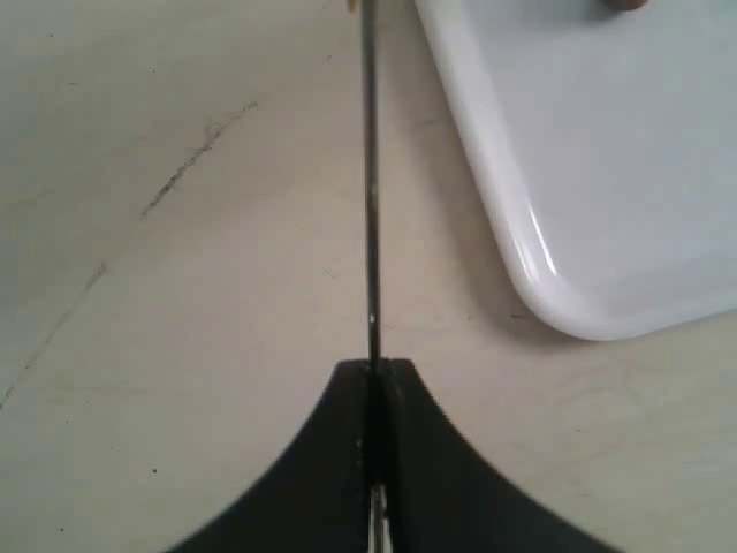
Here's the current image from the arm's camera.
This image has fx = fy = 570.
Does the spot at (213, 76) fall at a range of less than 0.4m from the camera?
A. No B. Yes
B. Yes
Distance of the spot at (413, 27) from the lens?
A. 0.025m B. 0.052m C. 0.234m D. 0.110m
C. 0.234m
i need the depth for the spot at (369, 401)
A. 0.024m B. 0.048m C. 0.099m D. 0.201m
C. 0.099m
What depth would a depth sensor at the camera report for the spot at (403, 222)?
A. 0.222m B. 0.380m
A. 0.222m
